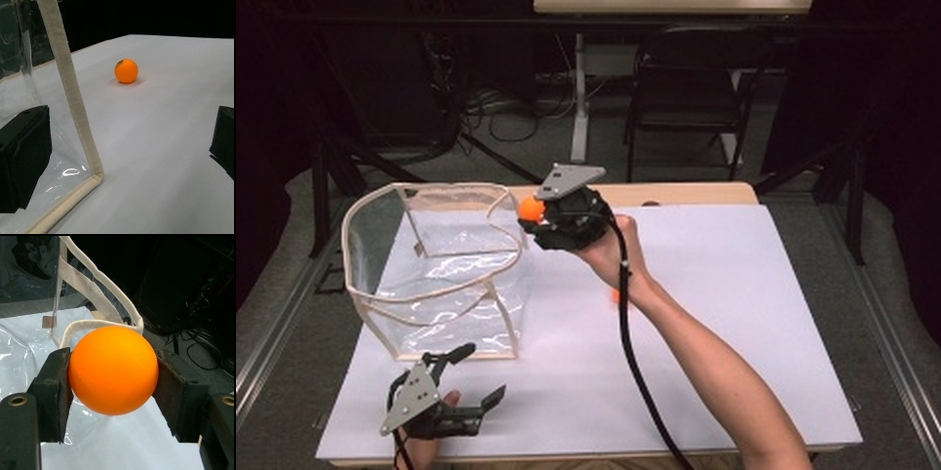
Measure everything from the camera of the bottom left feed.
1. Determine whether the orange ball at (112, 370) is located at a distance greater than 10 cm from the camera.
Nope.
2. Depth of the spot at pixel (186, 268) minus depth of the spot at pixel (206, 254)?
Seen from the camera, the spot at pixel (186, 268) lies further off than the spot at pixel (206, 254) by about 28.7 cm.
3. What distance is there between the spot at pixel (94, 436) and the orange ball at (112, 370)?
The direct distance between the spot at pixel (94, 436) and the orange ball at (112, 370) works out to 26.9 cm.
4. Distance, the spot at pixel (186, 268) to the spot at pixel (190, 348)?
A straight line from the spot at pixel (186, 268) to the spot at pixel (190, 348) would be 60.3 cm long.
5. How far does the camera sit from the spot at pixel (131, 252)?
The distance from the camera to the spot at pixel (131, 252) is 131.6 cm.
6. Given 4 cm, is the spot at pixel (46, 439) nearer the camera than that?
Nope.
